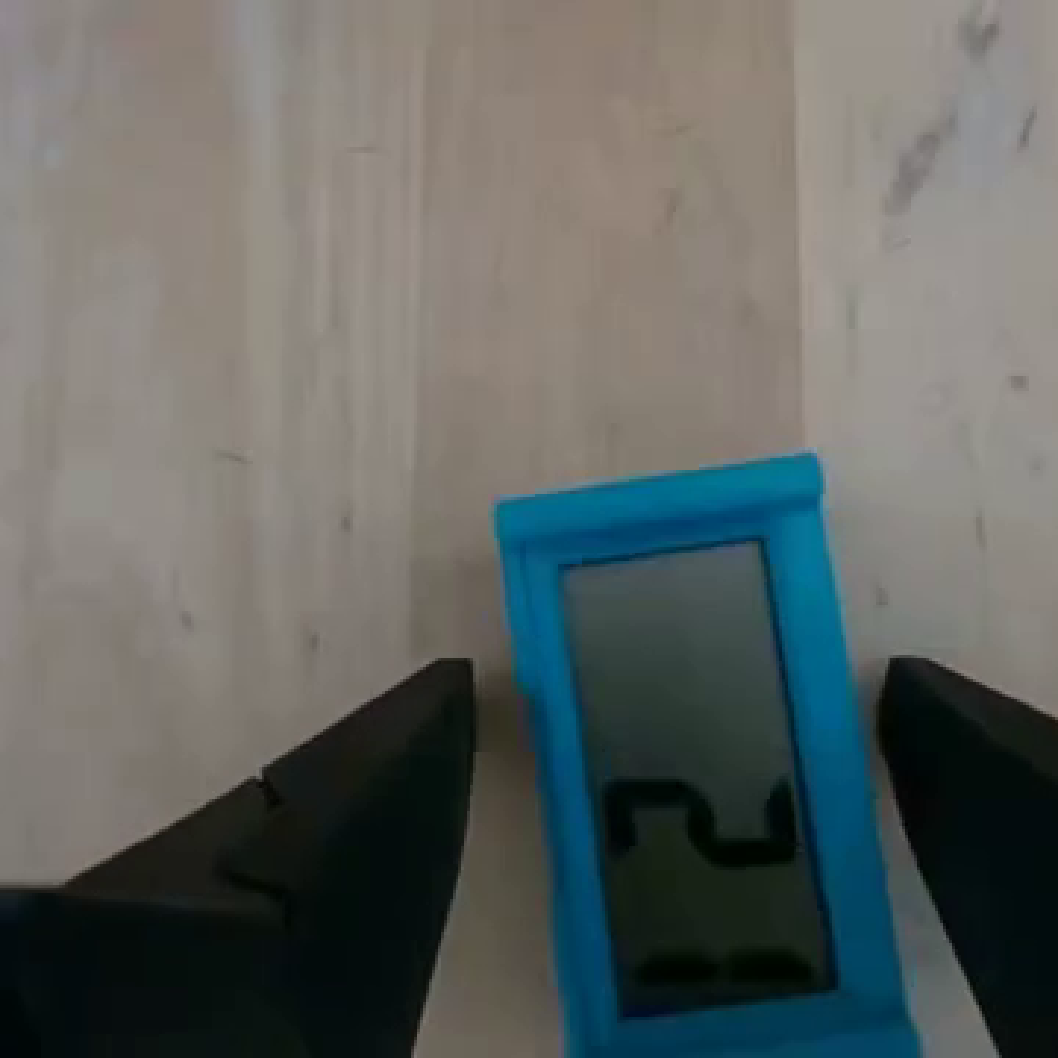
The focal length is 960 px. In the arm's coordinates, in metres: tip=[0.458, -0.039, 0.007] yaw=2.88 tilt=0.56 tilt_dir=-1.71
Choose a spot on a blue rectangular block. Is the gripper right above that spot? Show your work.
Blue rectangular block: pixel (692, 747)
Where the gripper would land: (678, 694)
Error right in the picture ≈ 0.001 m
Error up in the picture ≈ -0.006 m
Picture right, in the arm's axes = (cos(yaw), sin(yaw)) = (cos(2.88), sin(2.88)) = (-0.966, 0.259)
Picture up, in the arm's axes = (-sin(yaw), cos(yaw)) = (-0.259, -0.966)
Move = error right * picture right + error up * picture up = 0.001 * (-0.966, 0.259) + (-0.006) * (-0.259, -0.966) = (0.001, 0.006) m
New position = tip + move = (0.458, -0.039) + (0.001, 0.006) = (0.459, -0.033) m
Length of the move = sqrt(0.001^2 + 0.006^2) = 0.006 m
Lined up (within 0.02 m)? 0.006 < 0.02, so yes
